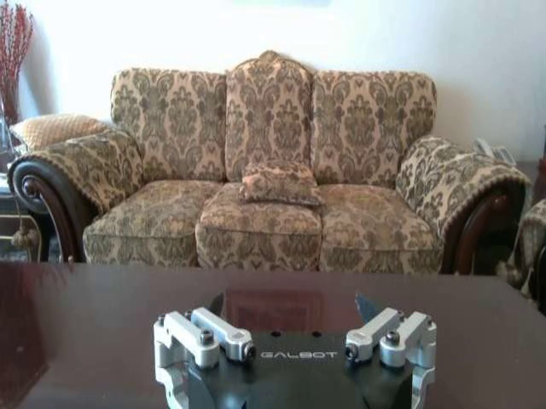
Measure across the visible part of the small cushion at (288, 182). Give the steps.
Real size: about 37.4 cm
Opposite edges: (242, 179), (315, 184)
Size in pixels = sqrt((315 - 242)^2 + (184 - 179)^2) = 73 px
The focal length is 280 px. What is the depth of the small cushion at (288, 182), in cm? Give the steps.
Depth = focal length * real size / size in pixels = 280 * 37.4 / 73 = 143.5 cm
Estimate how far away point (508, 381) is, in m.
0.555
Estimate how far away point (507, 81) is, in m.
1.919
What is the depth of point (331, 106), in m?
1.701
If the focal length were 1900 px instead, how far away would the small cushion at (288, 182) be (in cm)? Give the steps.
Depth = focal length * real size / size in pixels = 1900 * 37.4 / 73 = 973.4 cm
